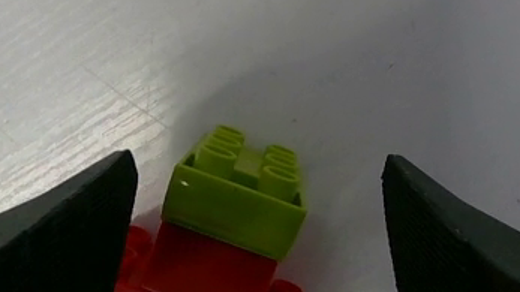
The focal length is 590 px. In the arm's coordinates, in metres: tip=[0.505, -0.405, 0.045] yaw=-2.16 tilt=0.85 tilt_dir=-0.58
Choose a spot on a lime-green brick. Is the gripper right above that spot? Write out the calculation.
Lime-green brick: at (233, 192)
Where the gripper would land: (256, 164)
Offset right in the picture ≈ -0.004 m
Offset up in the picture ≈ -0.004 m
Picture right, in the arm's axes = (cos(yaw), sin(yaw)) = (cos(-2.16), sin(-2.16)) = (-0.556, -0.831)
Picture up, in the arm's axes = (-sin(yaw), cos(yaw)) = (0.831, -0.556)
Move = offset right × picture right + offset up × picture up = -0.004 × (-0.556, -0.831) + (-0.004) × (0.831, -0.556) = (-0.001, 0.006) m
Target = tip + move = (0.505, -0.405) + (-0.001, 0.006) = (0.504, -0.399) m
Distance to move = √((-0.001)² + 0.006²) = 0.006 m
Lined up (within 0.02 m)? 0.006 < 0.02, so yes
